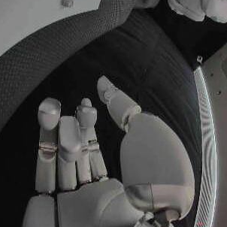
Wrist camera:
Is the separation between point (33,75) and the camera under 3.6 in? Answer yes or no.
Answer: No.
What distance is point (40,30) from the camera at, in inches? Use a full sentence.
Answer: The estimated depth of point (40,30) from the camera is 6.1 in.
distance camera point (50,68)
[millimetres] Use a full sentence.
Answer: Relative to the camera, point (50,68) sits at a depth of 272 mm.
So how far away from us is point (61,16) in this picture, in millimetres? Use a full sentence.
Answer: In camera coordinates, point (61,16) has a depth of 178 mm.
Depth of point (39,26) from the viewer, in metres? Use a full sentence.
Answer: Point (39,26) is at a depth of 0.144 m.
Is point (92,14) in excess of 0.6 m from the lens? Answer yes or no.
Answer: No.
